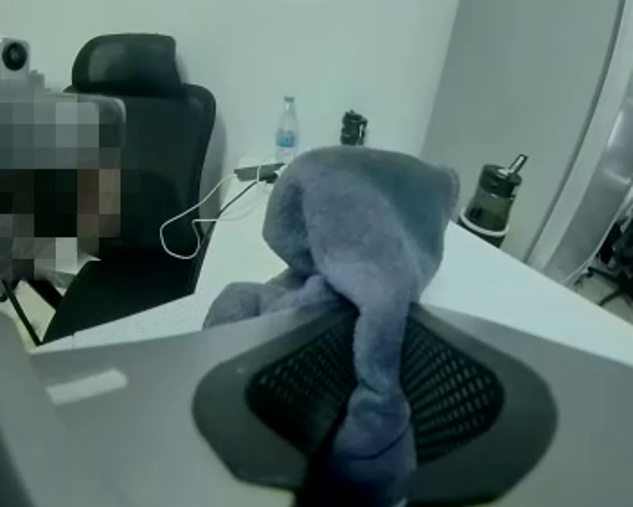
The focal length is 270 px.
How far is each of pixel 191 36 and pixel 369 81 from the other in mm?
587

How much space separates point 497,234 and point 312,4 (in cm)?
80.2

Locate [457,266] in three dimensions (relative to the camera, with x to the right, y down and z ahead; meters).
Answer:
(0.105, 0.015, 0.193)

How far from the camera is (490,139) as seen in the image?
55.0cm

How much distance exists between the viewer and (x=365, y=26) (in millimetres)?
630

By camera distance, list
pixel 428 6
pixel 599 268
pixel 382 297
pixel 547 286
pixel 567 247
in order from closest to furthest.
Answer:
pixel 382 297
pixel 547 286
pixel 567 247
pixel 428 6
pixel 599 268

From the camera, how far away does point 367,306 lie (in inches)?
4.06

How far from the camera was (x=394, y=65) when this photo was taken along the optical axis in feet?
2.350

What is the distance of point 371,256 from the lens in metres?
0.104

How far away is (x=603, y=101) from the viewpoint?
0.857 ft

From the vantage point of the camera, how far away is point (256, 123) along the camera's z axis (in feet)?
2.745

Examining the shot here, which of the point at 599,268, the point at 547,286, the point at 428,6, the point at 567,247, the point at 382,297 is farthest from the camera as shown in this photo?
the point at 599,268

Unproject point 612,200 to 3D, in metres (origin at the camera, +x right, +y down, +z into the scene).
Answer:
(0.795, -0.081, 0.465)

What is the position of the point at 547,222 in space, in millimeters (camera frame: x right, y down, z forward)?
(495, -37, 459)

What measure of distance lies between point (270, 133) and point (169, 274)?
1.849 feet

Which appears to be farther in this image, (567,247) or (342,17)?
(342,17)

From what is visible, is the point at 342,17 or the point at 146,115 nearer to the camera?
the point at 342,17

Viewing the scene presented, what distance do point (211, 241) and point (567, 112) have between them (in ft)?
2.585

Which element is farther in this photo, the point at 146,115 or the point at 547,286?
the point at 146,115

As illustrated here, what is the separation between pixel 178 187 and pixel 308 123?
0.464m

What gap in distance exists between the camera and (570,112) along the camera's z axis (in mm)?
330

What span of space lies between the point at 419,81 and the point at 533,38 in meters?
0.450

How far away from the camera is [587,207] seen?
40.2 cm
